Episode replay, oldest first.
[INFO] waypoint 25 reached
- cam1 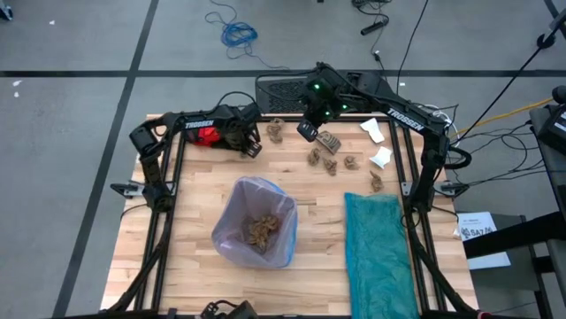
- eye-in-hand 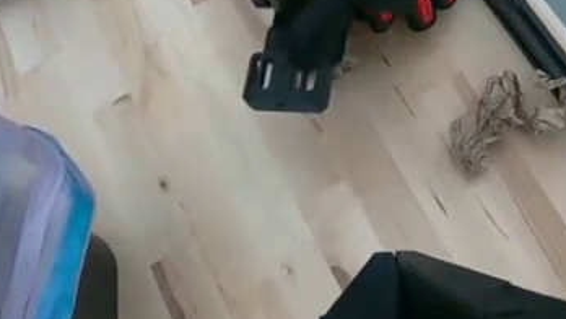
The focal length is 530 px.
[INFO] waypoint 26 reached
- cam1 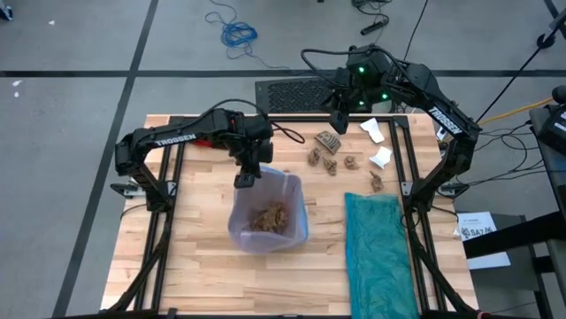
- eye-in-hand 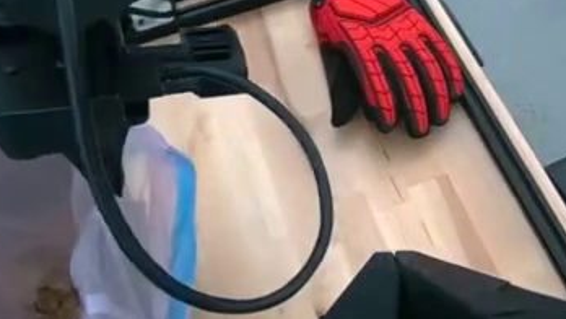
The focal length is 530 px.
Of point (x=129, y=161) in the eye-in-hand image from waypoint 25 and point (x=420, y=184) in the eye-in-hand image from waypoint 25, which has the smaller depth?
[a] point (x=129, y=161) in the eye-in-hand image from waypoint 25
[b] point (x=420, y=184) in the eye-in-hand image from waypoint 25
b

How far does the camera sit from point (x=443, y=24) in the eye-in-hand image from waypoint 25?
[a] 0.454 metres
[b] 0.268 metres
a

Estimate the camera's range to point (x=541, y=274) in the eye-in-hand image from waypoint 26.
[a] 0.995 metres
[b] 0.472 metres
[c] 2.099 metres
b

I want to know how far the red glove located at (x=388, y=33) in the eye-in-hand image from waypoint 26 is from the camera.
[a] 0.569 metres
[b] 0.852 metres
a

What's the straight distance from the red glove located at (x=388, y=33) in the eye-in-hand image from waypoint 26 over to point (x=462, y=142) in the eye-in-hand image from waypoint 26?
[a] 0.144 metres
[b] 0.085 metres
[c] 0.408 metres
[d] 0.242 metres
a

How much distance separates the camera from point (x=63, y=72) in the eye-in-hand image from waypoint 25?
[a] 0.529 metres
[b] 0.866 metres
a

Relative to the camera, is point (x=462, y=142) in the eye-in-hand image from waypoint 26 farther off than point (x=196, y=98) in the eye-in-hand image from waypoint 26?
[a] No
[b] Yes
a

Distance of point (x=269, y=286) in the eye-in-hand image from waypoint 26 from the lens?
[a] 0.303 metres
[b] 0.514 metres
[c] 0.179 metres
b

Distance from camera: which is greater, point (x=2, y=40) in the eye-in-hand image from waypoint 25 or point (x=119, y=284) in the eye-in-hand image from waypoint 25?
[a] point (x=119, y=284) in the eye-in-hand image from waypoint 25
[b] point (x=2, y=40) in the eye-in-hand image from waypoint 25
b

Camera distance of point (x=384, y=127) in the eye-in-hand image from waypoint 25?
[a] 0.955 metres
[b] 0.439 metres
b

